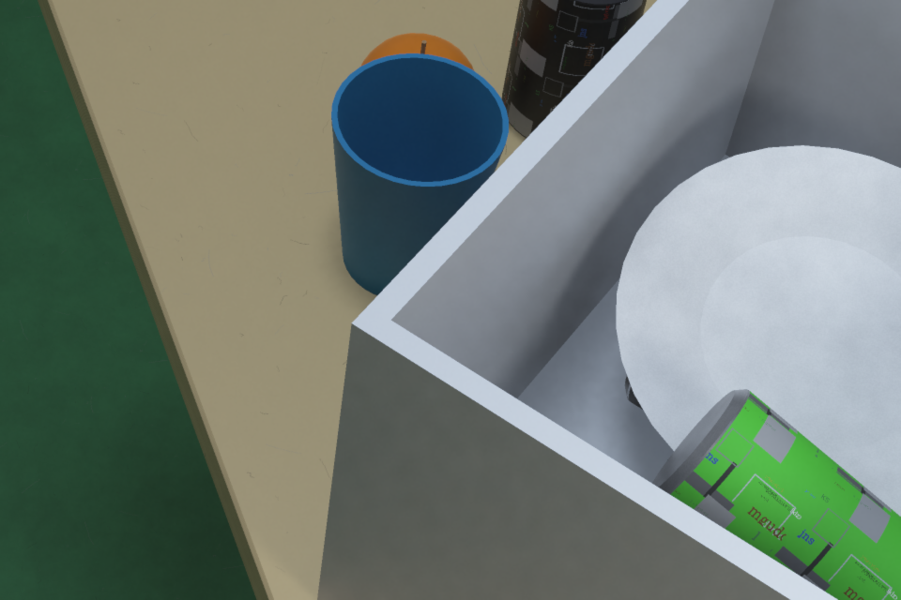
1. At what distance from the camera does the cup at column 411, row 142 appear in m? Number only.
1.134
2. Ranking the spot at pixel column 342, row 243 and the spot at pixel column 605, row 542 by distance from the camera, which comes out farther?
spot at pixel column 342, row 243
3. What's the z-distance of the spot at pixel column 898, row 385 from the camera in m? Number only.
1.033
4. Which one's nearer, the spot at pixel column 642, row 228 or the spot at pixel column 724, row 152?
spot at pixel column 642, row 228
5. What is the true 3D distance from the cup at column 411, row 142 to the spot at pixel column 605, row 542 in m? Number only.
0.350
6. Give me the direct distance from the spot at pixel column 724, row 152 to the spot at pixel column 342, row 243. In m, please. Number only.
0.230
7. Estimate how far from the lens the spot at pixel column 457, row 9 is. In m, please. Number only.
1.271
8. Tell me the distance from the viewpoint to the spot at pixel column 224, row 159. In m, please. Number only.
1.182
